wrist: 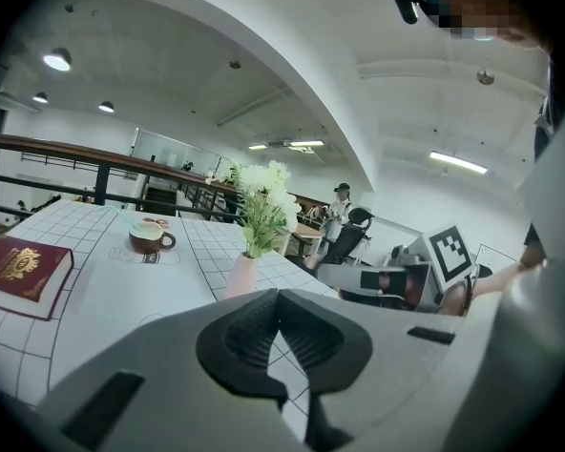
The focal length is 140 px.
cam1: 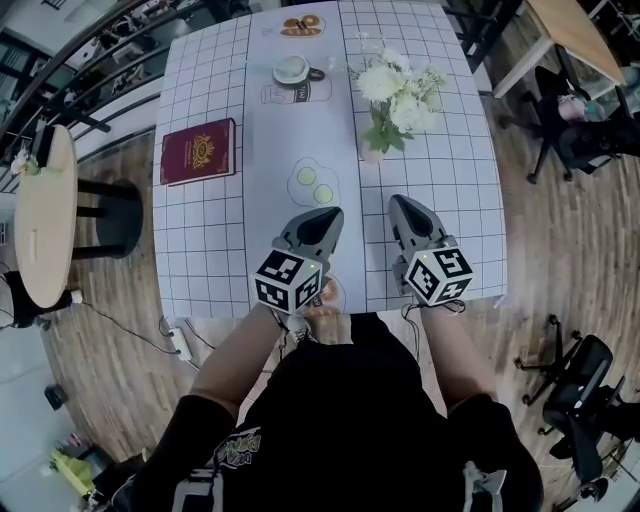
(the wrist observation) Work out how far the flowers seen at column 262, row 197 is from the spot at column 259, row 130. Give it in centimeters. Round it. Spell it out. five hundred fifty-seven centimetres
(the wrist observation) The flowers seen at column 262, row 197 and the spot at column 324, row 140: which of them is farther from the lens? the spot at column 324, row 140
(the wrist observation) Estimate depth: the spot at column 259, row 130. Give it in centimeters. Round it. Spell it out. four hundred fifty-eight centimetres
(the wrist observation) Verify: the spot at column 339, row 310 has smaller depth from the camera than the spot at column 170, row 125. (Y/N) Y
